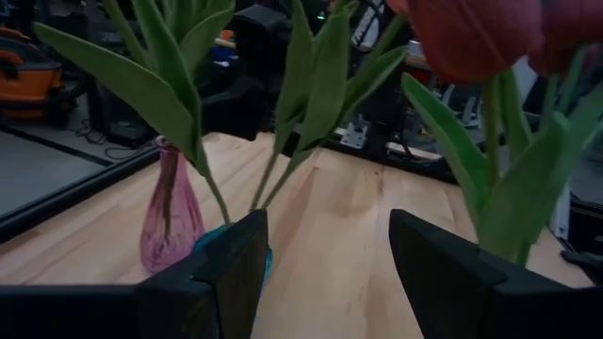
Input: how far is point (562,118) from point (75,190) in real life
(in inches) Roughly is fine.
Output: 19 in
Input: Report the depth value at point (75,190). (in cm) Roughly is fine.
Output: 40 cm
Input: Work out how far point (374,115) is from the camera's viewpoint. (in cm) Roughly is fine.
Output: 69 cm
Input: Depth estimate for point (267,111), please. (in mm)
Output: 306 mm
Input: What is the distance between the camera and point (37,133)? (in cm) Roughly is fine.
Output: 218 cm
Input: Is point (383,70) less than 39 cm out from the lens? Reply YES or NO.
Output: YES
